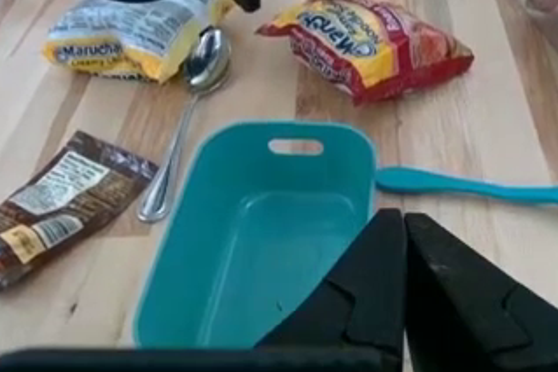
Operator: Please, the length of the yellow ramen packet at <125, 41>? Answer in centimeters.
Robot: Somewhere around 13 centimeters.
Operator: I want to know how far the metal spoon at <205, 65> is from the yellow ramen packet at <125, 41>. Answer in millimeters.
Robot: Best guess: 65 millimeters.
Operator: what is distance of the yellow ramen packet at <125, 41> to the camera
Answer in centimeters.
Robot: Looks like 45 centimeters.
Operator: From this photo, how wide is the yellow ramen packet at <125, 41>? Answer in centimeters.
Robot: Around 6 centimeters, I'd say.
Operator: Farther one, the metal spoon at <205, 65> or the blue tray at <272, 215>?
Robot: The metal spoon is farther.
